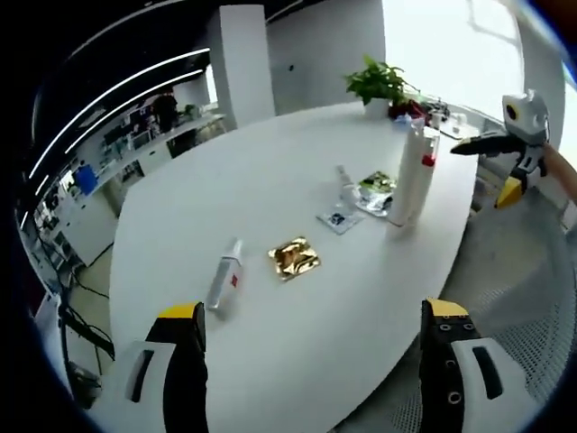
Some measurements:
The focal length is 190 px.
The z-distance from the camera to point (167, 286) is 25.3 cm.
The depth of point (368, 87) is 76.3 cm.
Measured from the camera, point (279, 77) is 260.5 cm away.
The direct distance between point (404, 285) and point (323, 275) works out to 11.4 cm.
